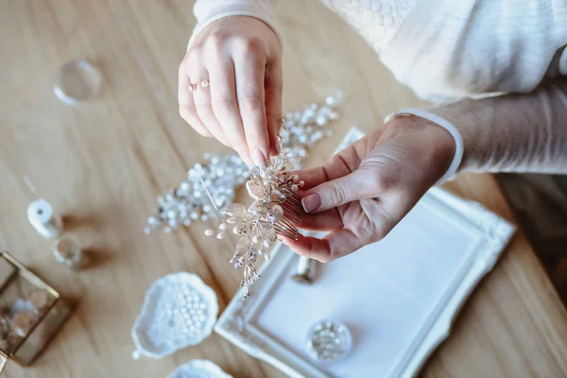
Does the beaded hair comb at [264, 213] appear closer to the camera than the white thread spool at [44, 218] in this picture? Yes
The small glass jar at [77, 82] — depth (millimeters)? The depth is 661mm.
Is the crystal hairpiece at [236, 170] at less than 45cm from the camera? No
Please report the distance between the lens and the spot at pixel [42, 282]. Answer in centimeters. Depth: 60cm.
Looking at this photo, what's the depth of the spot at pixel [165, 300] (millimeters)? Looks like 606mm.
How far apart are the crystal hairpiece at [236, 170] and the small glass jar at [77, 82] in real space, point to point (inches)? The distance is about 7in.
